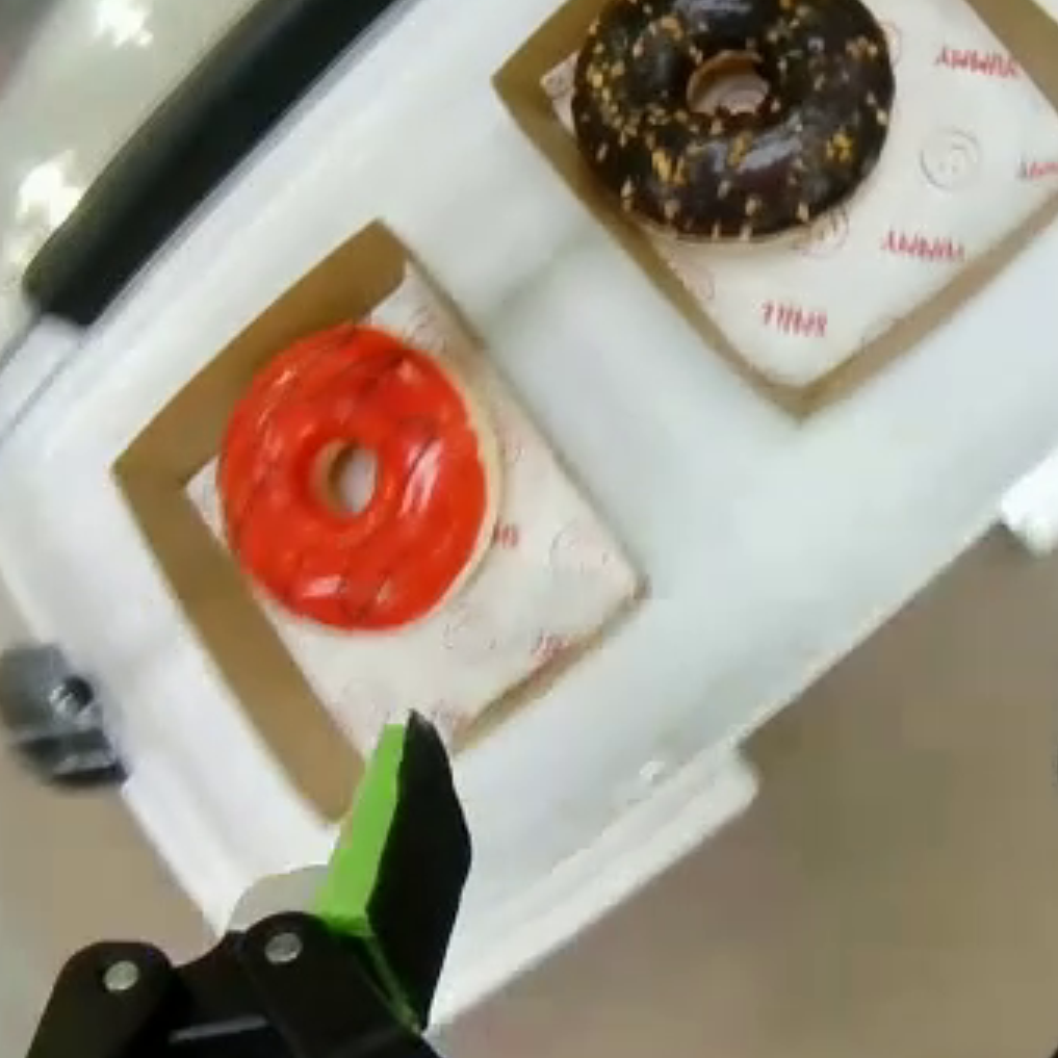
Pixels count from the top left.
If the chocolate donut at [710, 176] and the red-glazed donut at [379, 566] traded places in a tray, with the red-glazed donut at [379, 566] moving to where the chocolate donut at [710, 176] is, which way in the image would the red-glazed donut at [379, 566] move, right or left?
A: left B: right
B
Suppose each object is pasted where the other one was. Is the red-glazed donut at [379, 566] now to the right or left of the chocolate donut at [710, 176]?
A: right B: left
A
